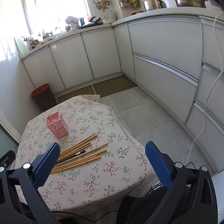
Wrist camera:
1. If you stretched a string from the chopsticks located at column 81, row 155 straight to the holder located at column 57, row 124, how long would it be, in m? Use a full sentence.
The holder located at column 57, row 124 lies at a distance from the chopsticks located at column 81, row 155 of about 0.173 m.
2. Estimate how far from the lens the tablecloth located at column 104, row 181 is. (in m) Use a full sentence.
The distance between the lens and the tablecloth located at column 104, row 181 is 0.298 m.
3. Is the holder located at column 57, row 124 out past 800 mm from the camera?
No
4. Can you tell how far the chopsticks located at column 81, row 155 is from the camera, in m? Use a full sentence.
Measured from the camera, the chopsticks located at column 81, row 155 is 0.381 m away.
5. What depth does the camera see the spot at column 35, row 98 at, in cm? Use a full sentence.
The distance between the lens and the spot at column 35, row 98 is 96.7 cm.
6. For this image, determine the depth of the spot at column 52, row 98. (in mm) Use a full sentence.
Relative to the camera, the spot at column 52, row 98 sits at a depth of 1118 mm.
